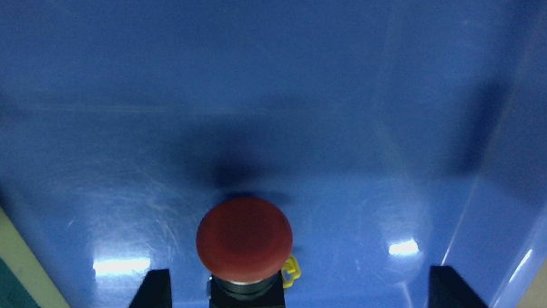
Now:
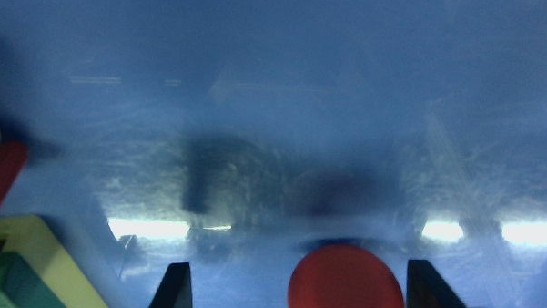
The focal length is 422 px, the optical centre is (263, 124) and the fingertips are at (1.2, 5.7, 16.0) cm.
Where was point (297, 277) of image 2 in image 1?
[206, 221]
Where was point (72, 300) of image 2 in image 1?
[10, 257]
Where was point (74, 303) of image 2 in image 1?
[12, 261]
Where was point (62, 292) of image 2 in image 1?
[1, 248]
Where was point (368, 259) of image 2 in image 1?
[267, 205]
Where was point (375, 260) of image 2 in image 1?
[272, 207]
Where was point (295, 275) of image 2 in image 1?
[204, 221]
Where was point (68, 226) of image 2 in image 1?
[5, 187]
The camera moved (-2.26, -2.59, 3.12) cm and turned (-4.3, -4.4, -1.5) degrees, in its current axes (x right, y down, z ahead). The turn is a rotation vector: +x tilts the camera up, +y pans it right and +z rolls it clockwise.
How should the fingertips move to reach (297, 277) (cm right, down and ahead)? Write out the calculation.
In image 1: (206, 221)
Lens distortion: small
Without the rotation = (206, 221) rotated by (4.3, 4.4, 1.5) degrees = (237, 186)
Parallax in y = 186 − 277 = -91 px
Pixels from centre = 186 − 124 = 62 px
Depth = (focal length × move down − pixels from centre × move ahead) ÷ parallax = (422 × (-2.59) − 62 × 3.12) ÷ (-91) = (-1092.98 − 193.44) ÷ (-91) = -1286.42 ÷ (-91) = 14.1 cm
Right of the camera = (x − centre x) × depth ÷ focal length = (297 − 263) × 14.1 ÷ 422 = 1.1 cm
Down from the camera = (y − centre y) × depth ÷ focal length = (277 − 124) × 14.1 ÷ 422 = 5.1 cm
Offset = (right, down, depth) − fingertips = (1.1, 5.1, 14.1) − (1.2, 5.7, 16.0) = (-0.1, -0.6, -1.9) cm
Between the fingers? yes
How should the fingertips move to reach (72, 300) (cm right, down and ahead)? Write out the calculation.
In image 1: (10, 257)
Lens distortion: small
Without the rotation = (10, 257) rotated by (4.3, 4.4, 1.5) degrees = (54, 212)
Parallax in y = 212 − 300 = -88 px
Pixels from centre = 212 − 124 = 88 px
Depth = (focal length × move down − pixels from centre × move ahead) ÷ parallax = (422 × (-2.59) − 88 × 3.12) ÷ (-88) = (-1092.98 − 274.56) ÷ (-88) = -1367.54 ÷ (-88) = 15.5 cm
Right of the camera = (x − centre x) × depth ÷ focal length = (72 − 263) × 15.5 ÷ 422 = -7.0 cm
Down from the camera = (y − centre y) × depth ÷ focal length = (300 − 124) × 15.5 ÷ 422 = 6.5 cm
Offset = (right, down, depth) − fingertips = (-7.0, 6.5, 15.5) − (1.2, 5.7, 16.0) = (-8.2, 0.8, -0.5) cm
Between the fingers? no
